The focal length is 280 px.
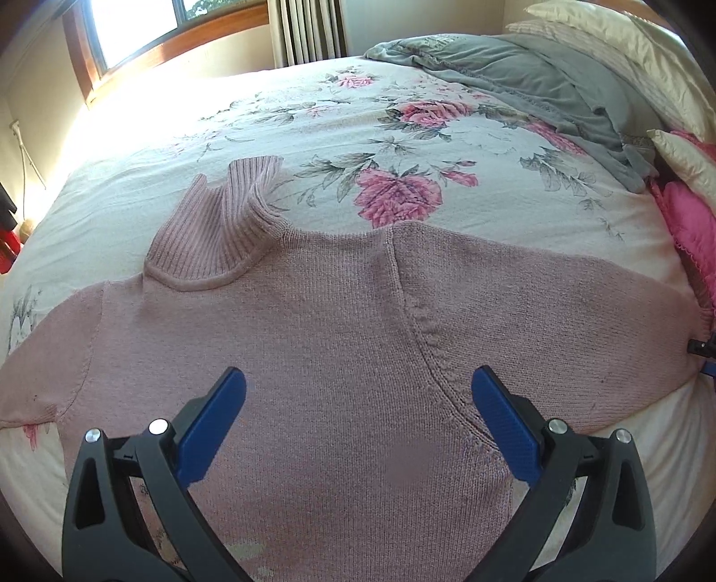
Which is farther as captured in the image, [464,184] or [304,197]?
[304,197]

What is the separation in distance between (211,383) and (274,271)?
0.104 metres

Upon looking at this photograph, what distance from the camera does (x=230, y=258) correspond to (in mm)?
217

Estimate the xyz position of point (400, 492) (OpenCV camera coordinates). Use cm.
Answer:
(2.6, 12.5, 14.0)

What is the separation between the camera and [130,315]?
217 millimetres

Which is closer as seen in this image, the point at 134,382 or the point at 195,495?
the point at 195,495

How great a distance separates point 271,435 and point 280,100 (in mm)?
648

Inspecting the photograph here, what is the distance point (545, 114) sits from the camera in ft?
1.098

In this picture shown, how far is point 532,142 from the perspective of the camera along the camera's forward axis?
0.275 meters

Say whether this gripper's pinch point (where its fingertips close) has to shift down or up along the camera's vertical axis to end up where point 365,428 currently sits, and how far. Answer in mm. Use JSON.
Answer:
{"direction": "down", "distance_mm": 51}

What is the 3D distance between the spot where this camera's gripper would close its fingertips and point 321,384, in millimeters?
60

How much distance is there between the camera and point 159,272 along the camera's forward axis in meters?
0.221

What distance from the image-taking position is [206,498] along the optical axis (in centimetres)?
14.2

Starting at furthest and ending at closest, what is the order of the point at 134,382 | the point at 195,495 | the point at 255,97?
the point at 255,97 → the point at 134,382 → the point at 195,495

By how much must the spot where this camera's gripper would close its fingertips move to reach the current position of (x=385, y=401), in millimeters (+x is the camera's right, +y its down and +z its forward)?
(17, 34, 36)

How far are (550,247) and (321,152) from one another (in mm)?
271

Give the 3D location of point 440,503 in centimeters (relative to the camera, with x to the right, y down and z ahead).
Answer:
(5.1, 13.3, 13.1)

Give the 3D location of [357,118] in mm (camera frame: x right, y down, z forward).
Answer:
(-4, -272, 364)

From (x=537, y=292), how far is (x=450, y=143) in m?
0.205

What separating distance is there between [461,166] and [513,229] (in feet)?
0.302

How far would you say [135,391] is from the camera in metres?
0.181

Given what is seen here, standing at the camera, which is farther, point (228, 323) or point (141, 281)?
point (141, 281)

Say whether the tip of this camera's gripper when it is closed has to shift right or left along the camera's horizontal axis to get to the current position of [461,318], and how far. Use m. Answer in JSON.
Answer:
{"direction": "right", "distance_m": 0.068}

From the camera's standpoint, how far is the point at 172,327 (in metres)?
0.209

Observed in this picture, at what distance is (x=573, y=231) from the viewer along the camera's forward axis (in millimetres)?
196

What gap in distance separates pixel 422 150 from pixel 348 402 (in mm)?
268

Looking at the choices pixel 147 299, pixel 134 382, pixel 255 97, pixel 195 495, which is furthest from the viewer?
pixel 255 97
